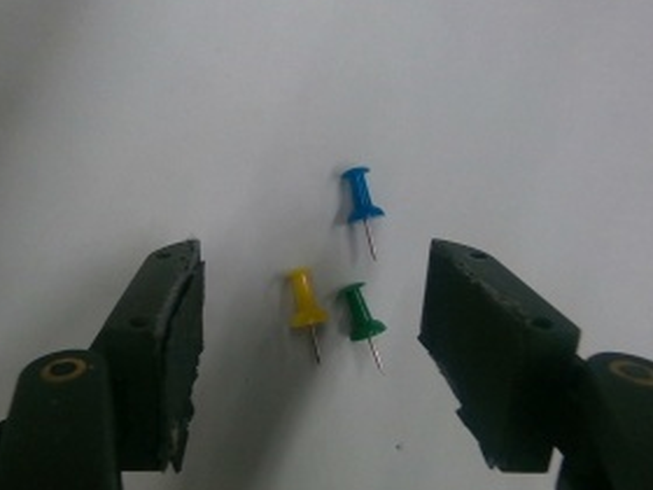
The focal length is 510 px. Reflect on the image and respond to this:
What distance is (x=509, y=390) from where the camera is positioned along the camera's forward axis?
0.07 metres

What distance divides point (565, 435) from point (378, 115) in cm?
8.9

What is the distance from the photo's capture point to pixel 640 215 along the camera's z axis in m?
0.16

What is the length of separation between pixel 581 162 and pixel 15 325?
157mm

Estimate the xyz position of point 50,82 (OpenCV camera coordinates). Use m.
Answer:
(-0.063, -0.037, 0.109)

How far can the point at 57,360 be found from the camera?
61 millimetres

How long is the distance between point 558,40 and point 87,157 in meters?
0.14

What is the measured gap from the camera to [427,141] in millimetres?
140

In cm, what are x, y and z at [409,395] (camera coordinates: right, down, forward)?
(2.1, 3.9, 13.5)

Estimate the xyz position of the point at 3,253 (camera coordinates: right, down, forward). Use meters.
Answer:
(-0.071, 0.002, 0.104)

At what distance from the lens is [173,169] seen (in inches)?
4.62

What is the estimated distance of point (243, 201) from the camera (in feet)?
0.40

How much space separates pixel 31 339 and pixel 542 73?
153 mm

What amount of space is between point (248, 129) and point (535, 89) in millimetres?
85

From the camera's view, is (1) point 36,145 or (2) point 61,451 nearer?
(2) point 61,451

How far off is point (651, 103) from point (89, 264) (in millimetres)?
169

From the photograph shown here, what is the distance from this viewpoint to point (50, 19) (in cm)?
11.0

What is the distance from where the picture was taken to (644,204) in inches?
6.39

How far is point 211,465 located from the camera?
11.7 cm

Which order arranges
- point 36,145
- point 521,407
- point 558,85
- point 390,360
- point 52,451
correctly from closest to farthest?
point 52,451 → point 521,407 → point 36,145 → point 390,360 → point 558,85

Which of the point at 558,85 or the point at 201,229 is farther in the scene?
the point at 558,85

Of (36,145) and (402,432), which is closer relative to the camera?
(36,145)

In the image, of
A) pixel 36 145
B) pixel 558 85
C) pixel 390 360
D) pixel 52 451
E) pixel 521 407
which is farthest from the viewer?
pixel 558 85
